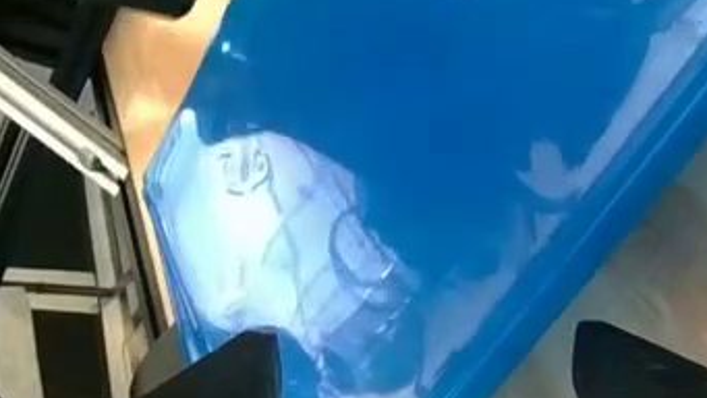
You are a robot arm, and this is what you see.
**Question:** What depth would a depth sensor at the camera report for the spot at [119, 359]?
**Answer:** 217.0 cm

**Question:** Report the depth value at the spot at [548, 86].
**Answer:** 10.5 cm

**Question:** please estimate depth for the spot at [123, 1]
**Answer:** 20.2 cm

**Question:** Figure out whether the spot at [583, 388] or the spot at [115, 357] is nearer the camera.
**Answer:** The spot at [583, 388]

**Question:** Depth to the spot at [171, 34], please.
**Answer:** 31.7 cm

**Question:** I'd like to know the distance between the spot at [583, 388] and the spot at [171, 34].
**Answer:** 26.7 cm

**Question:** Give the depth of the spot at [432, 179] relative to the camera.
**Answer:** 12.1 cm

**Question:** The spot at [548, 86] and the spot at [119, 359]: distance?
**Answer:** 227.3 cm

